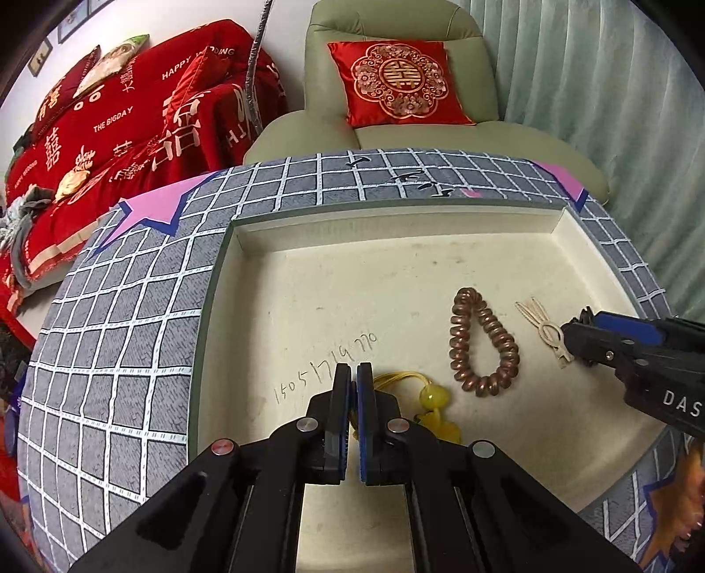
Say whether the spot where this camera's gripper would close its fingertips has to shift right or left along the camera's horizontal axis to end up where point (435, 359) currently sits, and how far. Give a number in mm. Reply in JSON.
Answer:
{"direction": "right", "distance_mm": 44}

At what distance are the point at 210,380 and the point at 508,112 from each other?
4.374 feet

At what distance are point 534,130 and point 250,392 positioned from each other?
104.3 centimetres

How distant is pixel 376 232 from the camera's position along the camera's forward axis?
7.63 inches

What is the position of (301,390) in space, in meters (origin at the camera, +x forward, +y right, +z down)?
(0.133, -0.028, 0.046)

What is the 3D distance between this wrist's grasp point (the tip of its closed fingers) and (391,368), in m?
0.02

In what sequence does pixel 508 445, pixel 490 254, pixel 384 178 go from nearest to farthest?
pixel 508 445, pixel 490 254, pixel 384 178

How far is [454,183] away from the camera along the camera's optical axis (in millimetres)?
259

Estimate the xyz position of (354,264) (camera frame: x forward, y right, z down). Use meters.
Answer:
(0.185, -0.001, -0.026)

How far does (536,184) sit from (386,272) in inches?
11.11

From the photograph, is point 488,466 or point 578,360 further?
point 578,360

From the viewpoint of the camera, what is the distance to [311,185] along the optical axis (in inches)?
10.05

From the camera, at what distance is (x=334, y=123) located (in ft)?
1.98

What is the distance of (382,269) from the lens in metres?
0.18

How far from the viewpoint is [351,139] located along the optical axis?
1.911ft

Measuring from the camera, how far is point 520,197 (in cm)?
25.3

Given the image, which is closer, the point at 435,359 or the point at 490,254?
the point at 435,359

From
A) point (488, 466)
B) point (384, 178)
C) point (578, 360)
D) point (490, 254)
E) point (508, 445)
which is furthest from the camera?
point (384, 178)

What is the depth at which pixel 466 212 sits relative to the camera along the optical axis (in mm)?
189

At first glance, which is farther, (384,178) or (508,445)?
(384,178)

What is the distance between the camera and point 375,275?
178 millimetres

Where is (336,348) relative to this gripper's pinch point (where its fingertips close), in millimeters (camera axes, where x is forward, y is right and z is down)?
(17, -10, -9)

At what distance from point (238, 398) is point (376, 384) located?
2.89 inches

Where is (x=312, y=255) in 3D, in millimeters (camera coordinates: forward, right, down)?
(190, -31, -33)

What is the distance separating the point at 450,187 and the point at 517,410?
0.22m

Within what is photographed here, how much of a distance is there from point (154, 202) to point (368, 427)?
14.85 inches

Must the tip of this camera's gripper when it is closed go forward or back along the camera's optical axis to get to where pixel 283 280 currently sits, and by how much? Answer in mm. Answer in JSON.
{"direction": "forward", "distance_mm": 46}
